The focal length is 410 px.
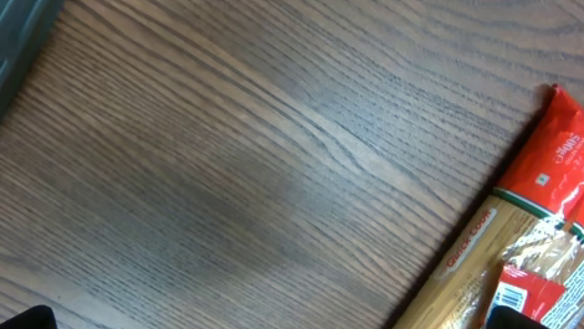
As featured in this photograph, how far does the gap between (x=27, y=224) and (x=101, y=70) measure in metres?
0.099

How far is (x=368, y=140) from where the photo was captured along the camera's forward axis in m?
0.237

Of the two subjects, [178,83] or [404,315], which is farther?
[404,315]

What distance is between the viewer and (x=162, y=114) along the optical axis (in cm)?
22.3

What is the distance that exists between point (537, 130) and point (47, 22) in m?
0.272

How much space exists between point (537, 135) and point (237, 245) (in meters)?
0.180

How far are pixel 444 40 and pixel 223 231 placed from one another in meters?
0.166

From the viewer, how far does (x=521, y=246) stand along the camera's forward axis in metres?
0.218

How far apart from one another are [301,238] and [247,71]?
0.333ft

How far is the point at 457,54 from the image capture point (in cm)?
23.8

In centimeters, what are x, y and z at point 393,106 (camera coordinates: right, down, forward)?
(5.7, -3.3, 23.7)

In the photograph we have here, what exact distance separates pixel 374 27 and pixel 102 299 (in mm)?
223

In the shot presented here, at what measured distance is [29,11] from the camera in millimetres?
178

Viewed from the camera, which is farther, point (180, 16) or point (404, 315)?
point (404, 315)

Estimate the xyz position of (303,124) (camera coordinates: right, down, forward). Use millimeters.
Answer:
(6, -22, 232)

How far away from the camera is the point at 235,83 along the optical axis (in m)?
0.225

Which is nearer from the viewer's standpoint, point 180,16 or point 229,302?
point 180,16

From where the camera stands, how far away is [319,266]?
0.796 ft

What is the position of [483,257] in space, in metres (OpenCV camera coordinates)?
(0.104, 0.051, 0.222)

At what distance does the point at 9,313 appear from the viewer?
22.5 centimetres

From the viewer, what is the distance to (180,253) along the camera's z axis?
0.232 m
